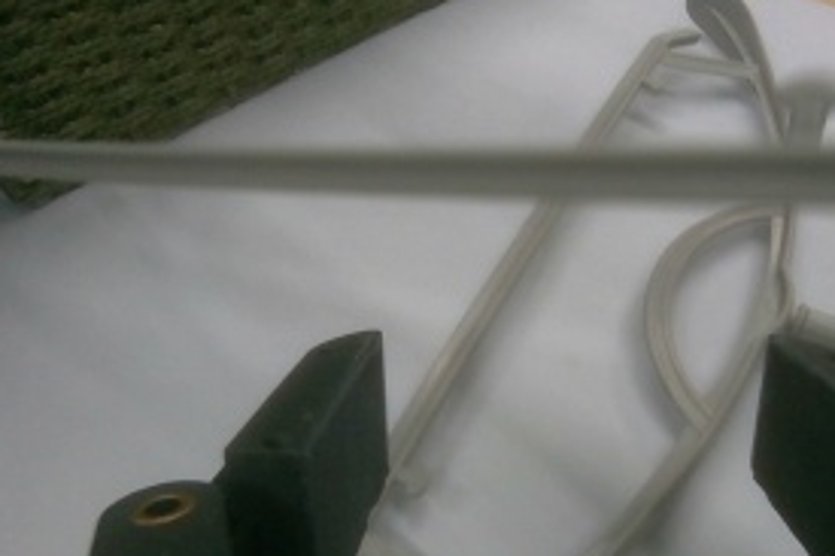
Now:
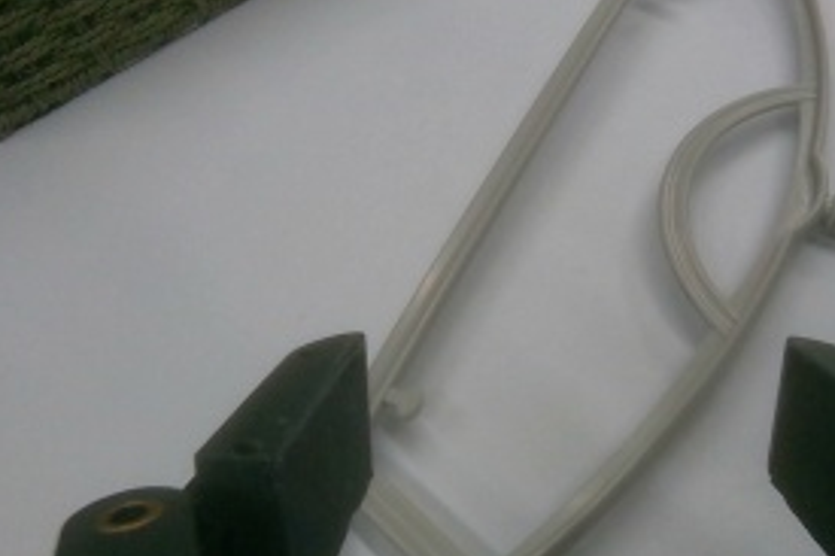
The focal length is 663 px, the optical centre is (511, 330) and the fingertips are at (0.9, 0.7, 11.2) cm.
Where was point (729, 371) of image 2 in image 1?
[703, 461]
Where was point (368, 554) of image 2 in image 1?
out of view
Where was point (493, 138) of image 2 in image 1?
[498, 233]
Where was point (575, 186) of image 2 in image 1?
[570, 284]
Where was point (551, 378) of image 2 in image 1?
[545, 463]
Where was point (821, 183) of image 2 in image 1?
[788, 294]
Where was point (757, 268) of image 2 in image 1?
[730, 370]
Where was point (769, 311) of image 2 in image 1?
[740, 409]
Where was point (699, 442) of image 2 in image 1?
[675, 528]
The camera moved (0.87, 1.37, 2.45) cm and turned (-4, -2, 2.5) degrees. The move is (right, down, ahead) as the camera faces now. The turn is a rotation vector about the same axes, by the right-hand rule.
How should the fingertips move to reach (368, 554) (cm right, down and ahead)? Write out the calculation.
Same point in image 1: out of view, so can't triangulate
Depth: about 17.4 cm
Right of the camera = (x - centre x) * depth / focal length = (368 - 511) * 17.4 / 663 = -3.8 cm
Down from the camera = (y - centre y) * depth / focal length = (554 - 330) * 17.4 / 663 = 5.9 cm
From the fingertips = (right, down, depth) - fingertips = (-3.8, 5.9, 17.4) - (0.9, 0.7, 11.2) = (-4.7, 5.2, 6.2) cm
Would the fingertips close on that exact spot? no
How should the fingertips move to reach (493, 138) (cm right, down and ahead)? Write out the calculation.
Same point in image 1: (498, 233)
Lens distortion: small
Corrected for the turn = (498, 233) rotated by (4, 2, -2.5) degrees = (516, 185)
Parallax in y = 185 - 138 = 47 px
Pixels from centre = 185 - 330 = -145 px
Depth = (focal length * move down - pixels from centre * move ahead) / parallax = (663 * 1.37 - (-145) * 2.45) / 47 = (908.31 - (-355.25)) / 47 = 1263.56 / 47 = 26.9 cm
Right of the camera = (x - centre x) * depth / focal length = (493 - 511) * 26.9 / 663 = -0.7 cm
Down from the camera = (y - centre y) * depth / focal length = (138 - 330) * 26.9 / 663 = -7.8 cm
From the fingertips = (right, down, depth) - fingertips = (-0.7, -7.8, 26.9) - (0.9, 0.7, 11.2) = (-1.6, -8.5, 15.7) cm
Would the fingertips close on that exact spot? no
